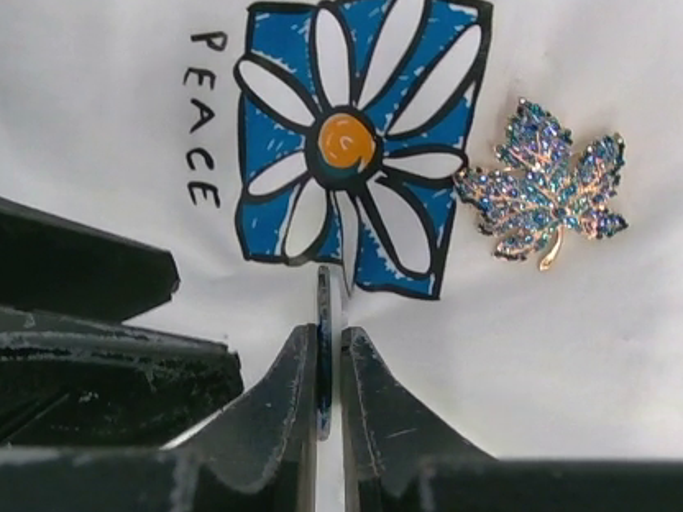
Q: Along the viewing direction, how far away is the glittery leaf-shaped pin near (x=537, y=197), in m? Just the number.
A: 0.159
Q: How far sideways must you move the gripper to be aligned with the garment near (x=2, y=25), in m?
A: left: 0.097
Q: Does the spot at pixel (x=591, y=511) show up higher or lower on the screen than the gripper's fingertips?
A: Lower.
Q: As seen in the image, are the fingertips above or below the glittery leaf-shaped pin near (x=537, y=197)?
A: Below.
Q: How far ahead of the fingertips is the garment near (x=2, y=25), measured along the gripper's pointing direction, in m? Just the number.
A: 0.093
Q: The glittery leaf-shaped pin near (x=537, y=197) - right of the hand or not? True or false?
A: True.
